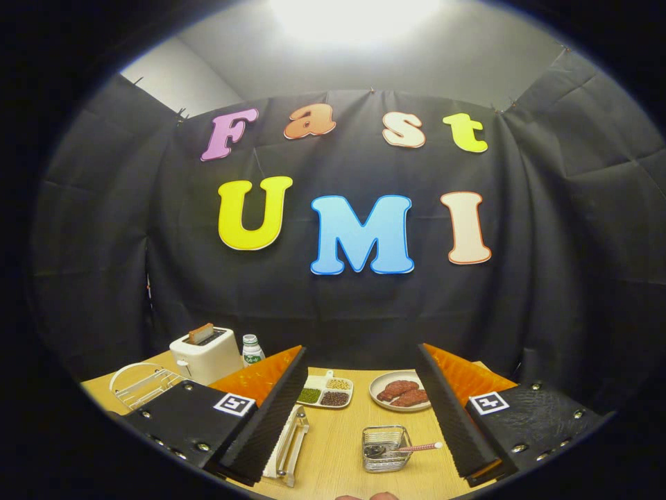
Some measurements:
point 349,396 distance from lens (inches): 18.6
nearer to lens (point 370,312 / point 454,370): point 454,370
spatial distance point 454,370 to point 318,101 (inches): 45.2
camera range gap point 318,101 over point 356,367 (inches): 4.6
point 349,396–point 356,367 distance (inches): 10.0
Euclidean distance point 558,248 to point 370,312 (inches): 29.7
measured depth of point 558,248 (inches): 20.1
